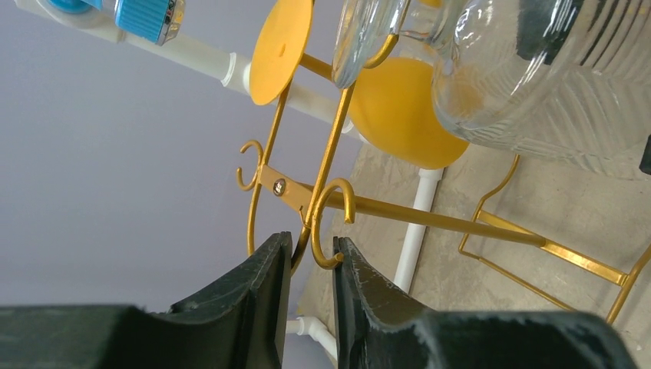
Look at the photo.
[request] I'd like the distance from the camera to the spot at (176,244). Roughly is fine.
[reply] about 57 centimetres
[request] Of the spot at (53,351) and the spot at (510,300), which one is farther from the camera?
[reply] the spot at (510,300)
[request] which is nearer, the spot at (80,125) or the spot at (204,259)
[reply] the spot at (80,125)
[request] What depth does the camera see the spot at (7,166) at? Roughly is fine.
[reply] about 43 centimetres
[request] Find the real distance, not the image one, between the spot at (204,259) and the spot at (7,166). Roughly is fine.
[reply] about 31 centimetres
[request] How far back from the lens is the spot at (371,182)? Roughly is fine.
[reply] about 61 centimetres
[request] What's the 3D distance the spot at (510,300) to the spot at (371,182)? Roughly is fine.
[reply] about 30 centimetres
